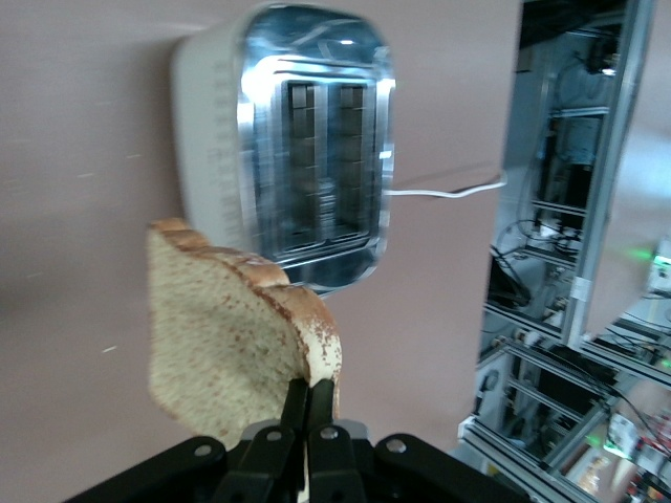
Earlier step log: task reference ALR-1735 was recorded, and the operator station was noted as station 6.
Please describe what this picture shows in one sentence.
A black robotic gripper holds a slice of bread near a white and silver two-slot toaster on a pale surface, with metal framing and cables visible to the right.
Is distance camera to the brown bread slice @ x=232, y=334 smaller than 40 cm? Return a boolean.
True
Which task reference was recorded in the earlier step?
ALR-1735
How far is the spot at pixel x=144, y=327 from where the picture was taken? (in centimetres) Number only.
47.0
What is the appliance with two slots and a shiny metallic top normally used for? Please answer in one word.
Toasting
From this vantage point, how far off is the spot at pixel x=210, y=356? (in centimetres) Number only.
18.2
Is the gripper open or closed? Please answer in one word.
Closed
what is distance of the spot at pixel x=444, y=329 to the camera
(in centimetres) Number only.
86.0
